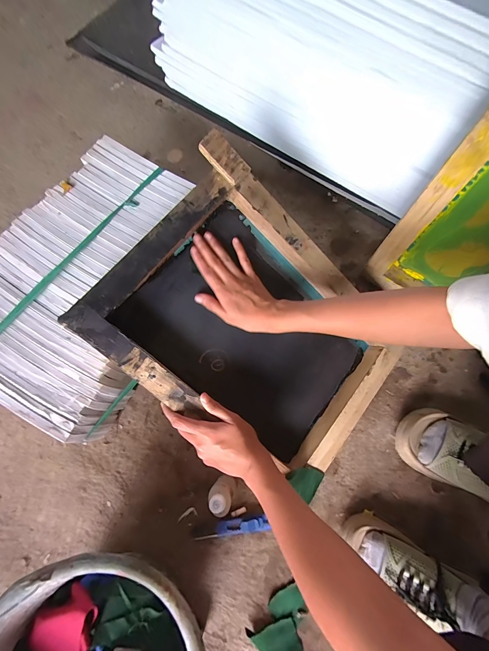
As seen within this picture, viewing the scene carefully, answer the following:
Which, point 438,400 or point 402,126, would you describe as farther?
point 438,400

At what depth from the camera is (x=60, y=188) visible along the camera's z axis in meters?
0.461

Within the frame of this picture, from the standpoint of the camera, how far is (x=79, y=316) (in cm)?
34.5

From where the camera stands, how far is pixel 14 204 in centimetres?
62.0

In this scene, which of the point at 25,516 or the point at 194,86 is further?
the point at 194,86

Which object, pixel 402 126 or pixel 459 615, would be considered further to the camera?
pixel 402 126

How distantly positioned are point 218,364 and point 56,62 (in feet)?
2.906

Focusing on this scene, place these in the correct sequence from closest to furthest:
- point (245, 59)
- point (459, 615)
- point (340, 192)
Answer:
point (459, 615) → point (245, 59) → point (340, 192)

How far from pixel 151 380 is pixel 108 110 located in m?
0.695

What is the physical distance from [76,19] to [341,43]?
80.5 centimetres

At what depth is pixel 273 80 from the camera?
49.3 centimetres

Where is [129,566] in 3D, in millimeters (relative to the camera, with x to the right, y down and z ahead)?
(-122, 257, 312)

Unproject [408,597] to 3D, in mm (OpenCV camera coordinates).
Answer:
(207, 344, 372)

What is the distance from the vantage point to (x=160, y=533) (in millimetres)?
449

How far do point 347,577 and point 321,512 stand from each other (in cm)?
25.7

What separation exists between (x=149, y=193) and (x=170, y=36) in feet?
1.138

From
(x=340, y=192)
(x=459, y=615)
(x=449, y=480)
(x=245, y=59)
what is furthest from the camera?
(x=340, y=192)

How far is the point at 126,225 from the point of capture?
44.7cm

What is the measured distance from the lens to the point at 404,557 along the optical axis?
0.393 meters

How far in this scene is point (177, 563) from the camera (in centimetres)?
43.6

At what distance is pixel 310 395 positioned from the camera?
1.586ft

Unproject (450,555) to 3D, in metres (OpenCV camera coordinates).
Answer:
(0.308, 0.344, 0.438)

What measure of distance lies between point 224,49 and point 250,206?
1.057ft
